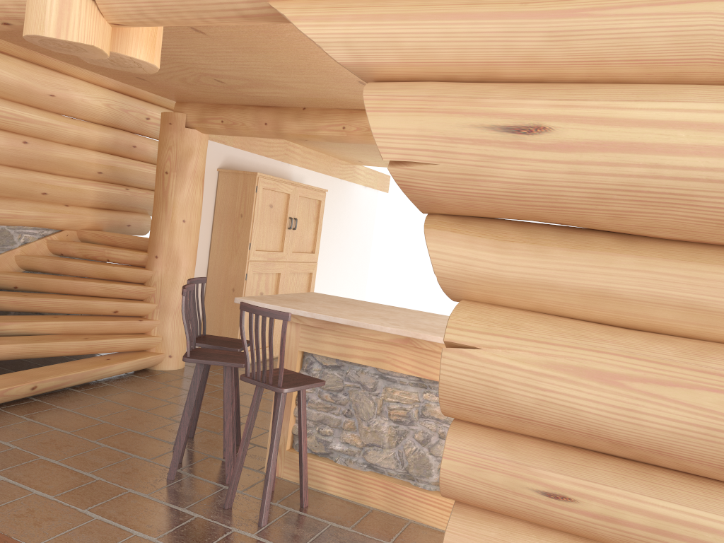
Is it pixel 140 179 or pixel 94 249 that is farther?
pixel 140 179

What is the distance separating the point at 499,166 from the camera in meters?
2.18

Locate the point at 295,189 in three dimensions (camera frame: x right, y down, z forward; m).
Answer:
(-0.89, -1.10, 8.43)

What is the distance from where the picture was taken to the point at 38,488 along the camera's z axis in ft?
12.9

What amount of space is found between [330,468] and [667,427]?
9.29ft

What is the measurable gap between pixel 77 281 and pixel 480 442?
5745mm

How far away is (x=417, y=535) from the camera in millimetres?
3936

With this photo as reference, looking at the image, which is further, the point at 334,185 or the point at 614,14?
the point at 334,185

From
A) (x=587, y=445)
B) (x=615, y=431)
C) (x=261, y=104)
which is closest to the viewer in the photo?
(x=615, y=431)

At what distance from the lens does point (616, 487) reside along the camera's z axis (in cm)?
209

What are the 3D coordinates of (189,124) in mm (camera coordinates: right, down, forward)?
(-1935, -1650, 7018)

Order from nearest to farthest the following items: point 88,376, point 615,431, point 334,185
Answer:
point 615,431
point 88,376
point 334,185

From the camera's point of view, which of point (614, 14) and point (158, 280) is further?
point (158, 280)

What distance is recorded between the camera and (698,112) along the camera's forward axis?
195 centimetres

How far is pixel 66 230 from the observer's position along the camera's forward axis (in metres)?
7.46

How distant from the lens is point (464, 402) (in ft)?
7.51

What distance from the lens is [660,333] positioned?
2.17m

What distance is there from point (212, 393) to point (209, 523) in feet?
9.22

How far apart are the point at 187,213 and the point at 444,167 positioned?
5.42 metres

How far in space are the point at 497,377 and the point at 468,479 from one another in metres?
0.40

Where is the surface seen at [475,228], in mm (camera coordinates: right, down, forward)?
(434, -166, 2398)

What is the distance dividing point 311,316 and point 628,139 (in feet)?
8.80

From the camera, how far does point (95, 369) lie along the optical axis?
612cm
